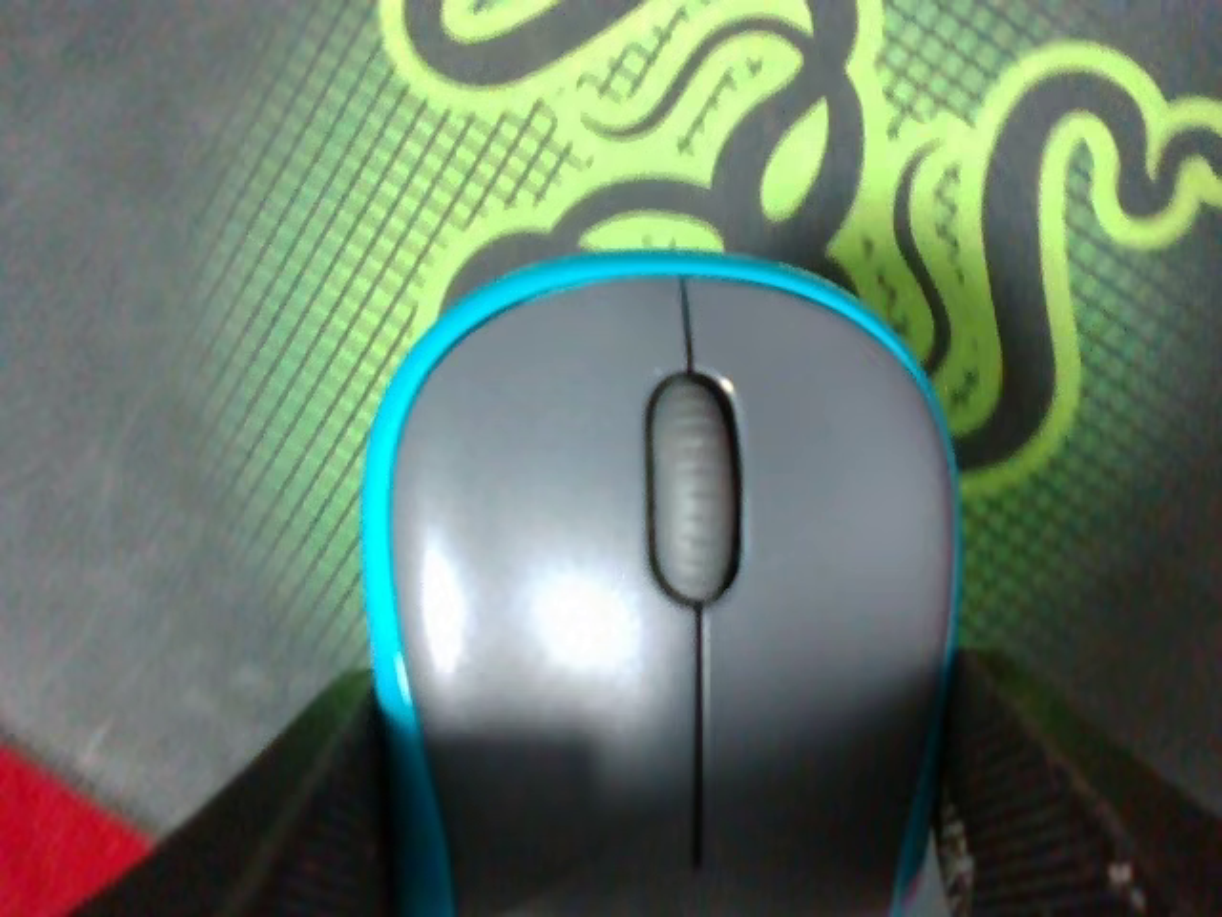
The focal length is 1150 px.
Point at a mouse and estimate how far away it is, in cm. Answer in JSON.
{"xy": [659, 497], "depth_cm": 9.4}
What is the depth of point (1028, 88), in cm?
17.0
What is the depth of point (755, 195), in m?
0.176
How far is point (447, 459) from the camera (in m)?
0.095
